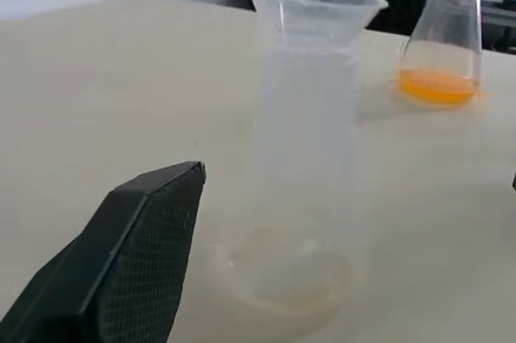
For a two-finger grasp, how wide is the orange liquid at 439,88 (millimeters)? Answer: Looks like 32 mm.
